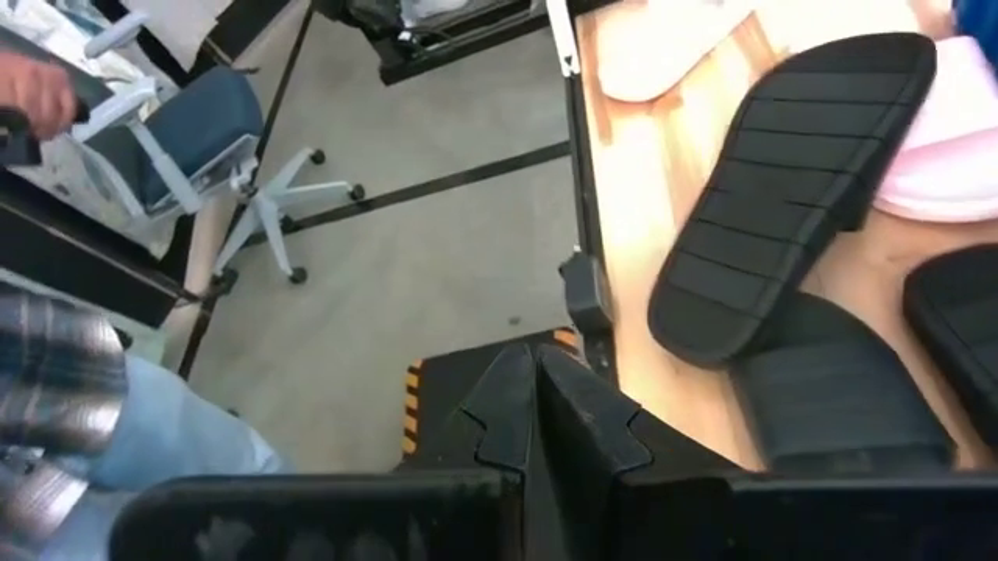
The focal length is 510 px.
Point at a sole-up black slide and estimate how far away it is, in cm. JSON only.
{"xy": [827, 111], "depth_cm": 33.5}
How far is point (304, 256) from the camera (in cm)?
191.0
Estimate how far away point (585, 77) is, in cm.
57.4
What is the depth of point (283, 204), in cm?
197.5
